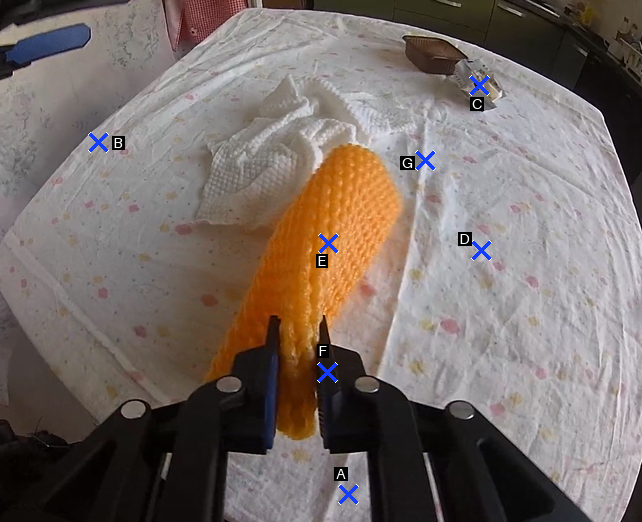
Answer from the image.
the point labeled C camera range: 24.5cm
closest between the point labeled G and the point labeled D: The point labeled D
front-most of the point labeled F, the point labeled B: The point labeled F
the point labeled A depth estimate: 11.2cm
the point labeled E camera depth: 12.6cm
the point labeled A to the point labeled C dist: 34.5cm
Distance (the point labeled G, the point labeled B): 30.9cm
